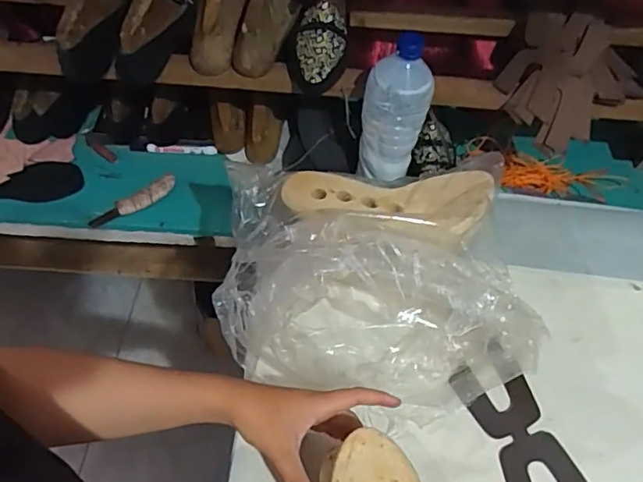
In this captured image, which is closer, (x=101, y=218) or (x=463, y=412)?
(x=463, y=412)

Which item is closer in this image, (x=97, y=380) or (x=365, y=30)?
(x=97, y=380)

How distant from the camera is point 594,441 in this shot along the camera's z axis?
0.569 m

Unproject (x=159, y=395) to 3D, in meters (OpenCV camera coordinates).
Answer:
(-0.132, 0.125, 0.437)

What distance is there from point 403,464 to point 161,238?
57.3 cm

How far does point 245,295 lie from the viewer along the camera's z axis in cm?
49.3

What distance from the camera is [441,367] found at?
58.8 cm

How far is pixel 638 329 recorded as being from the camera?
0.632m

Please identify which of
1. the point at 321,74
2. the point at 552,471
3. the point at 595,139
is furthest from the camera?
the point at 595,139

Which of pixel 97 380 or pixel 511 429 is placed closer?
pixel 97 380

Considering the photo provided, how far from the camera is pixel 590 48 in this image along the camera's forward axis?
76.9 cm

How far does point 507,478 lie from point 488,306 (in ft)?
0.646

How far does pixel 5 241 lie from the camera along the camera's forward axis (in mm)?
1216

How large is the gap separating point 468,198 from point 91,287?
3.940ft

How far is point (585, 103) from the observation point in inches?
29.55

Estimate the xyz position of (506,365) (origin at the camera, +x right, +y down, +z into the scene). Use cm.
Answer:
(18.6, 12.5, 54.2)

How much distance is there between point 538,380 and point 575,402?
0.043 meters

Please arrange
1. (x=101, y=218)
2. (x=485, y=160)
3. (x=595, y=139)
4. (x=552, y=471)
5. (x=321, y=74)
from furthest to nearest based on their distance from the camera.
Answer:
(x=595, y=139) > (x=101, y=218) > (x=321, y=74) > (x=485, y=160) > (x=552, y=471)

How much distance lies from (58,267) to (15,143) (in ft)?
1.267

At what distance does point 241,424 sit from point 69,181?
0.604 m

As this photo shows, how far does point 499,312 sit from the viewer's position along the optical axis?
19.17 inches

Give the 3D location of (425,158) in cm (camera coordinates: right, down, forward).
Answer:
(17.7, -14.0, 91.4)

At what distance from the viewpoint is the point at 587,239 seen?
689mm
